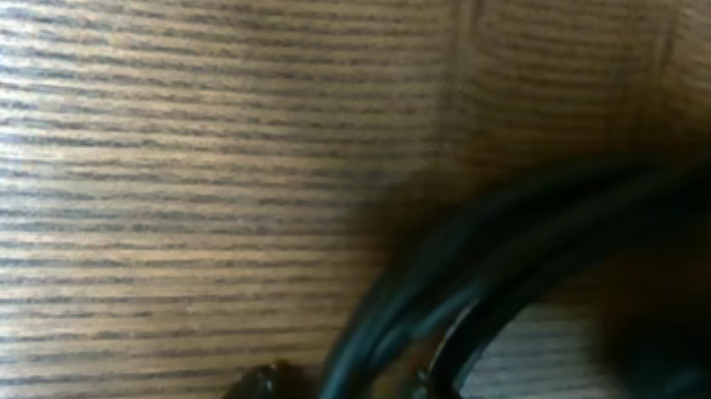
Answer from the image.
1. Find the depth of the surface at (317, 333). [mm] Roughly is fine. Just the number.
99
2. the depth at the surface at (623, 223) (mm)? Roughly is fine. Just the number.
105
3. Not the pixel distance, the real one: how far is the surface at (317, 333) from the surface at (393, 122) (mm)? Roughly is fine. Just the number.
34
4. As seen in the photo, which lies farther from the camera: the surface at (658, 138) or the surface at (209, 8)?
surface at (658, 138)
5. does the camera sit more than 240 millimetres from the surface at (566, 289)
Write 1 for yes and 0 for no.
0
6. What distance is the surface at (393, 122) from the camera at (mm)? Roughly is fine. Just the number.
95
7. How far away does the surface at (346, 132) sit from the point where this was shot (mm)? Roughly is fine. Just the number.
93
